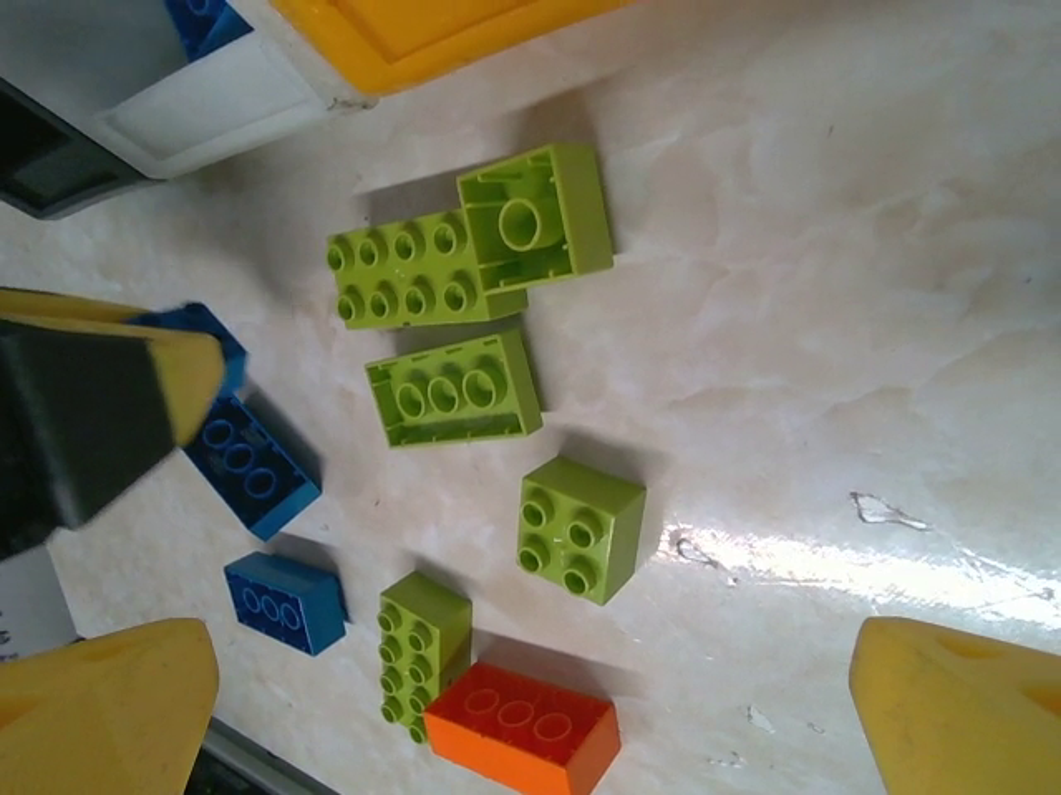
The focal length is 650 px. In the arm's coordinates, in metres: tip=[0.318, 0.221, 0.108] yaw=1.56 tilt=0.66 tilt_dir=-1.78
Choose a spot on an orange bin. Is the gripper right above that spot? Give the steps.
Orange bin: at (388, 45)
Spot straight below the gripper: (760, 444)
Offset right in the picture ≈ -0.085 m
Offset up in the picture ≈ 0.095 m
Picture right, in the arm's axes = (cos(yaw), sin(yaw)) = (cos(1.56), sin(1.56)) = (0.011, 1.000)
Picture up, in the arm's axes = (-sin(yaw), cos(yaw)) = (-1.000, 0.011)
Move = offset right · picture right + offset up · picture up = -0.085 · (0.011, 1.000) + 0.095 · (-1.000, 0.011) = (-0.096, -0.084) m
Goal = tip + move = (0.318, 0.221) + (-0.096, -0.084) = (0.222, 0.137) m
Length of the move = √((-0.096)² + (-0.084)²) = 0.128 m
Lined up (within 0.02 m)? 0.128 ≥ 0.02, so no
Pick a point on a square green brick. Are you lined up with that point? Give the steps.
Square green brick: at (581, 512)
Spot straight below the gripper: (760, 444)
Offset right in the picture ≈ -0.042 m
Offset up in the picture ≈ -0.024 m
Picture right, in the arm's axes = (cos(yaw), sin(yaw)) = (cos(1.56), sin(1.56)) = (0.011, 1.000)
Picture up, in the arm's axes = (-sin(yaw), cos(yaw)) = (-1.000, 0.011)
Move = offset right · picture right + offset up · picture up = -0.042 · (0.011, 1.000) + (-0.024) · (-1.000, 0.011) = (0.024, -0.042) m
Goal = tip + move = (0.318, 0.221) + (0.024, -0.042) = (0.342, 0.179) m
Length of the move = √(0.024² + (-0.042)²) = 0.048 m
Lined up (within 0.02 m)? 0.048 ≥ 0.02, so no
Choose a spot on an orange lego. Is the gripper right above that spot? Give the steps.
Orange lego: at (539, 737)
Spot straight below the gripper: (760, 444)
Offset right in the picture ≈ -0.053 m
Offset up in the picture ≈ -0.111 m
Picture right, in the arm's axes = (cos(yaw), sin(yaw)) = (cos(1.56), sin(1.56)) = (0.011, 1.000)
Picture up, in the arm's axes = (-sin(yaw), cos(yaw)) = (-1.000, 0.011)
Move = offset right · picture right + offset up · picture up = -0.053 · (0.011, 1.000) + (-0.111) · (-1.000, 0.011) = (0.110, -0.054) m
Goal = tip + move = (0.318, 0.221) + (0.110, -0.054) = (0.428, 0.167) m
Length of the move = √(0.110² + (-0.054)²) = 0.123 m
Lined up (within 0.02 m)? 0.123 ≥ 0.02, so no
